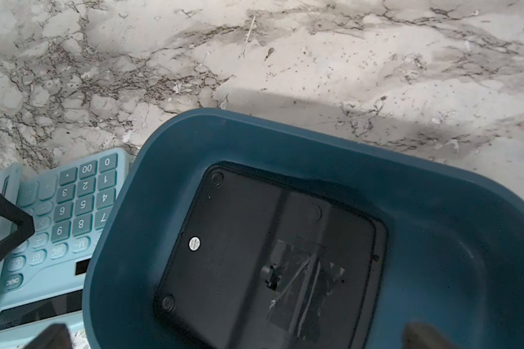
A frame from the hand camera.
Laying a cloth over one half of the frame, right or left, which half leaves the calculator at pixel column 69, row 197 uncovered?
right
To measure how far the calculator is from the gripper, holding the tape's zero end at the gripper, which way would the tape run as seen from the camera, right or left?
left
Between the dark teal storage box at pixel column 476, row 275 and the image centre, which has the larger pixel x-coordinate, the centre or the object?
the object
